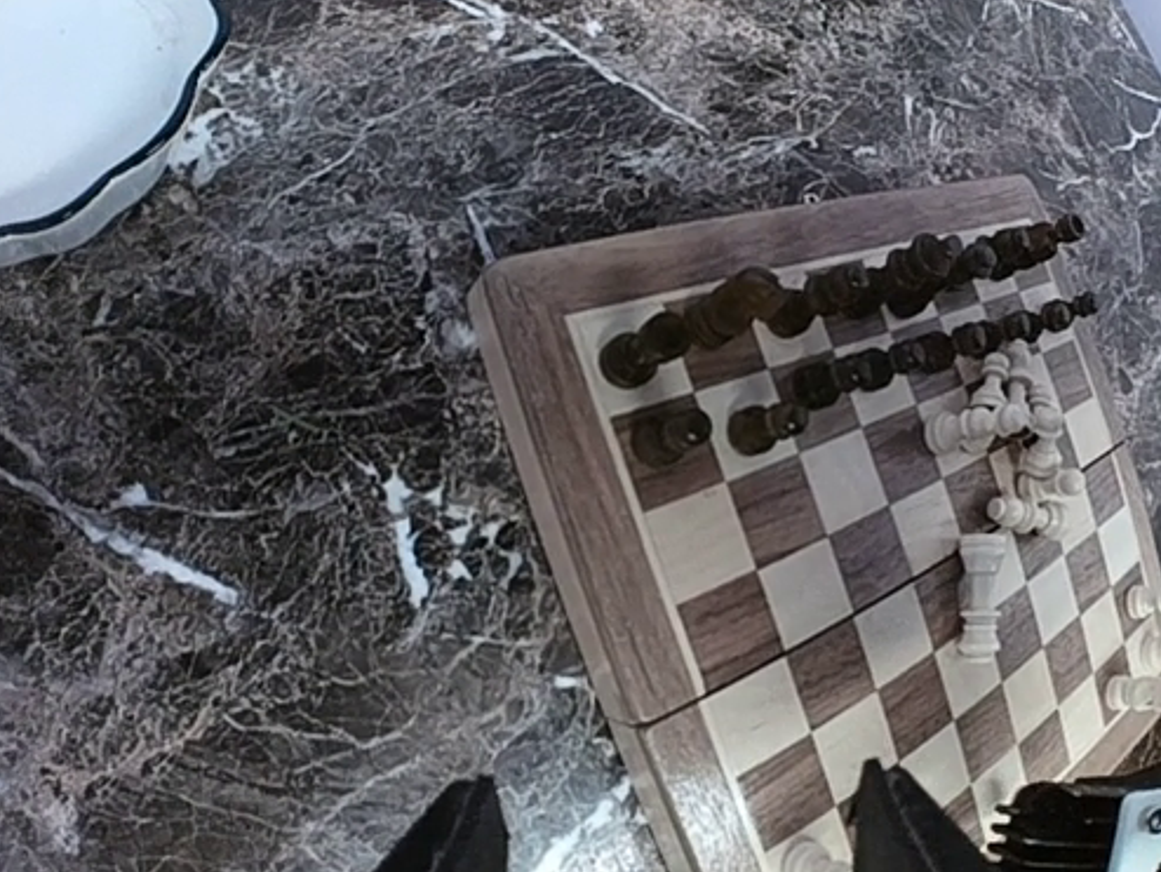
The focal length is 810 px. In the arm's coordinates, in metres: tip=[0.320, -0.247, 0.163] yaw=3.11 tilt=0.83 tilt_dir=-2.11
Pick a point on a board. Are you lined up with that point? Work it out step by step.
Board: pixel (762, 605)
Going straight down, the gripper lands at: (438, 700)
Offset right in the image ≈ 0.096 m
Offset up in the image ≈ 0.029 m
Image right, in the arm's axes = (cos(yaw), sin(yaw)) = (cos(3.11), sin(3.11)) = (-1.000, 0.032)
Image up, in the arm's axes = (-sin(yaw), cos(yaw)) = (-0.032, -1.000)
Move = offset right · image right + offset up · image up = 0.096 · (-1.000, 0.032) + 0.029 · (-0.032, -1.000) = (-0.097, -0.026) m
Target = tip + move = (0.320, -0.247) + (-0.097, -0.026) = (0.223, -0.273) m
Length of the move = √((-0.097)² + (-0.026)²) = 0.100 m
Lined up (within 0.02 m)? 0.100 ≥ 0.02, so no
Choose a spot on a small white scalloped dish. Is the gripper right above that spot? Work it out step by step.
Small white scalloped dish: pixel (78, 19)
Going straight down, the gripper lands at: (438, 700)
Offset right in the image ≈ -0.147 m
Offset up in the image ≈ 0.201 m
Image right, in the arm's axes = (cos(yaw), sin(yaw)) = (cos(3.11), sin(3.11)) = (-1.000, 0.032)
Image up, in the arm's axes = (-sin(yaw), cos(yaw)) = (-0.032, -1.000)
Move = offset right · image right + offset up · image up = -0.147 · (-1.000, 0.032) + 0.201 · (-0.032, -1.000) = (0.141, -0.206) m
Target = tip + move = (0.320, -0.247) + (0.141, -0.206) = (0.461, -0.453) m
Length of the move = √(0.141² + (-0.206)²) = 0.250 m
Lined up (within 0.02 m)? 0.250 ≥ 0.02, so no
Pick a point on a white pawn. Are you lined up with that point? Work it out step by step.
White pawn: pixel (1143, 600)
Going straight down, the gripper lands at: (438, 700)
Offset right in the image ≈ 0.315 m
Offset up in the image ≈ 0.018 m
Image right, in the arm's axes = (cos(yaw), sin(yaw)) = (cos(3.11), sin(3.11)) = (-1.000, 0.032)
Image up, in the arm's axes = (-sin(yaw), cos(yaw)) = (-0.032, -1.000)
Move = offset right · image right + offset up · image up = 0.315 · (-1.000, 0.032) + 0.018 · (-0.032, -1.000) = (-0.316, -0.008) m
Target = tip + move = (0.320, -0.247) + (-0.316, -0.008) = (0.004, -0.255) m
Length of the move = √((-0.316)² + (-0.008)²) = 0.316 m
Lined up (within 0.02 m)? 0.316 ≥ 0.02, so no
